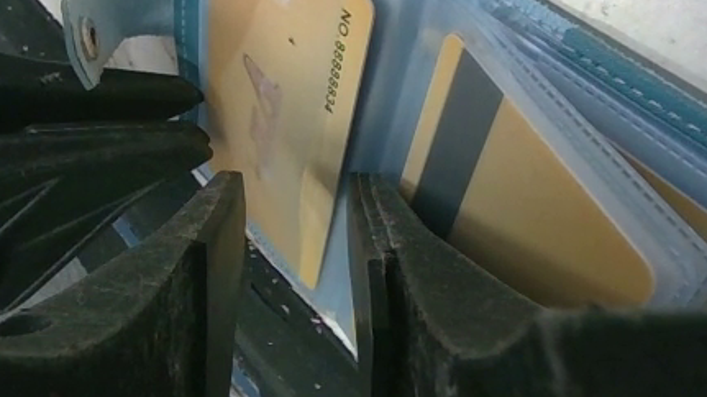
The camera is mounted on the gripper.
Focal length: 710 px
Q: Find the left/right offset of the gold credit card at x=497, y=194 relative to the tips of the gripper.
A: Close to 34 mm right.
